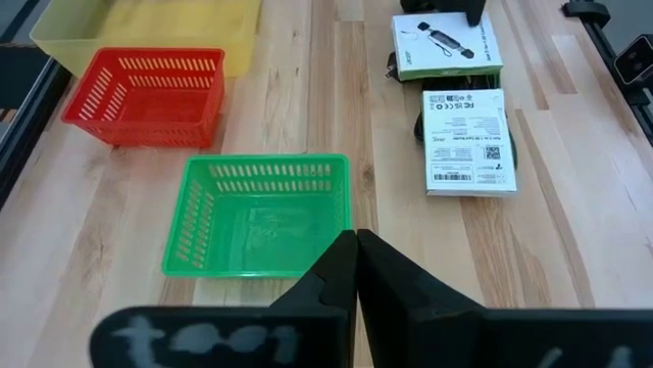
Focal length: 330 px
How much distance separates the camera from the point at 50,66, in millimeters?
~436 mm
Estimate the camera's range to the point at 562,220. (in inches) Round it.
~13 in
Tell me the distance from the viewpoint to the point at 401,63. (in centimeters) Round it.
~38 cm
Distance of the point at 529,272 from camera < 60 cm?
Yes
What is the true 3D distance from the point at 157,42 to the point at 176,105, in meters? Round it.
~0.08 m
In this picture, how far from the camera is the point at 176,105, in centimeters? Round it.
~41 cm
